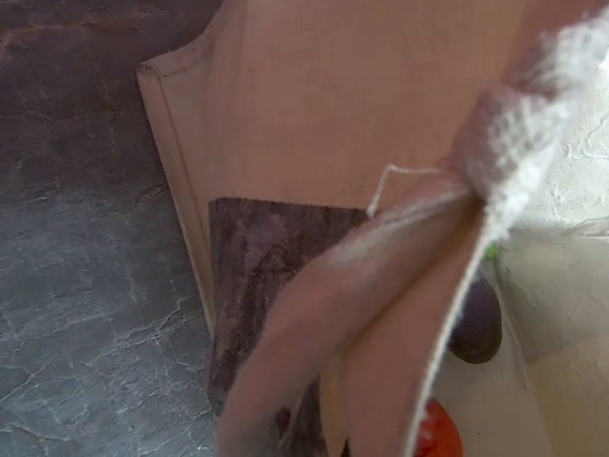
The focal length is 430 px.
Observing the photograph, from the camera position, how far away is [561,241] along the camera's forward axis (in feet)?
0.984

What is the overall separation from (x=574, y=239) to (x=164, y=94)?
30.1 centimetres

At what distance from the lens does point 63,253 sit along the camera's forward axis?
0.869 ft

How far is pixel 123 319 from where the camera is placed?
27.2 centimetres

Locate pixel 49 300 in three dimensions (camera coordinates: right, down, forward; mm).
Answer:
(-134, 36, 259)

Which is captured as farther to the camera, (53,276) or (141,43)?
(141,43)

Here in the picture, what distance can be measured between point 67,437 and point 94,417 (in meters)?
0.014

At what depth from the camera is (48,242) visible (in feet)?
0.863

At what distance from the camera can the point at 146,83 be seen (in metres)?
0.291

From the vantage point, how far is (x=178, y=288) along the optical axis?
11.23 inches

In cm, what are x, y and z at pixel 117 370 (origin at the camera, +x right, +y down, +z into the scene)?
(-10.3, 7.4, 26.7)

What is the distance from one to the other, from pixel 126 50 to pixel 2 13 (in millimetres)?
62

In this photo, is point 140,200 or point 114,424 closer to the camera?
point 114,424

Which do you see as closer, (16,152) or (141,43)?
(16,152)

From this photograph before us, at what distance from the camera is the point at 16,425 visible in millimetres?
247

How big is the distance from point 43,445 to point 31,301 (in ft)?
0.228

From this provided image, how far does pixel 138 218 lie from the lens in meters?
0.282
